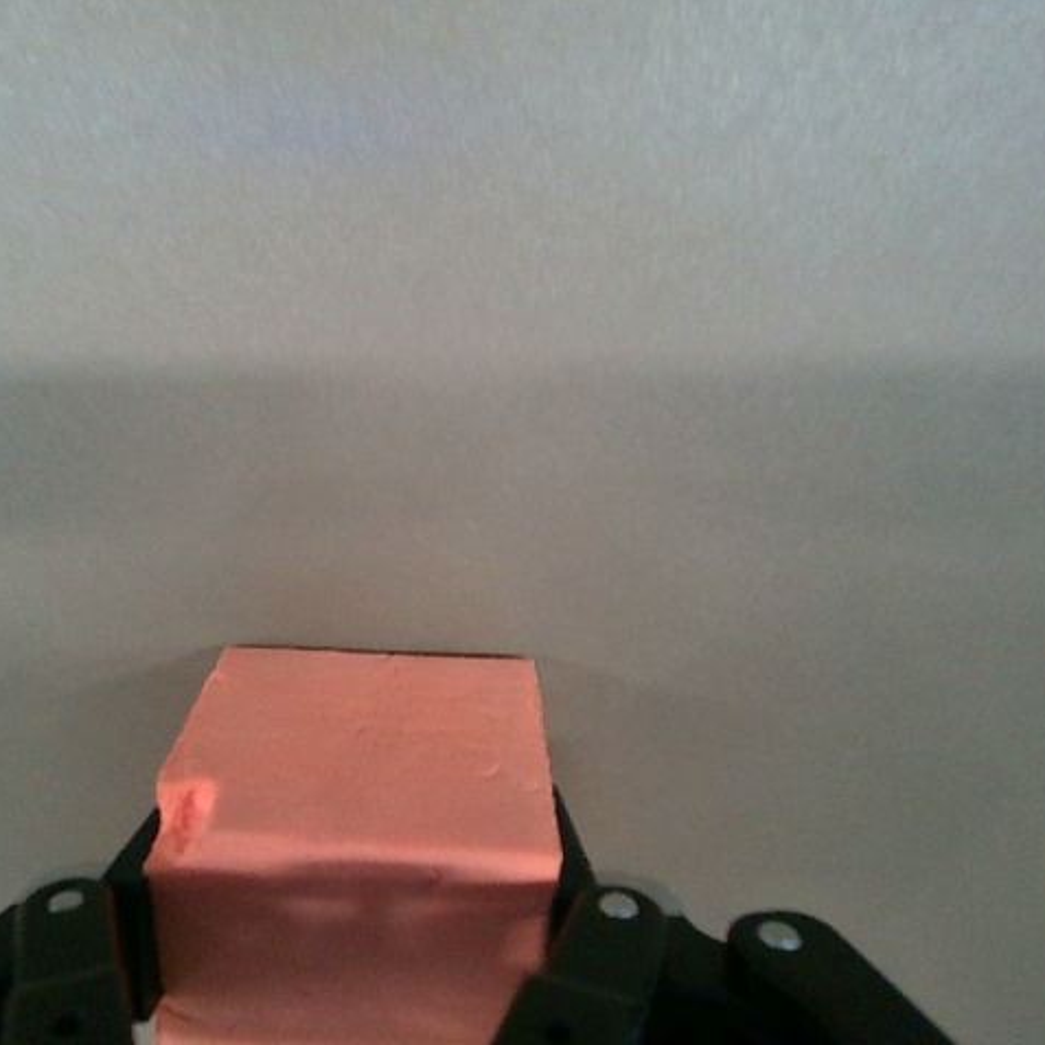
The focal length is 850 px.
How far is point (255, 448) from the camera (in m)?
0.158
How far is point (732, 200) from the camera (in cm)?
14.2
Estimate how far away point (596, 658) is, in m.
0.169
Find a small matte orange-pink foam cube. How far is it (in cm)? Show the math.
Position in the image: (356, 857)
Endpoints: (154, 846), (559, 846)
Size in pixels = 559 − 154 = 405 px
Real size ≈ 5.6 cm
Depth = focal length × real size / size in pixels = 850 × 5.6 / 405 = 11.8 cm
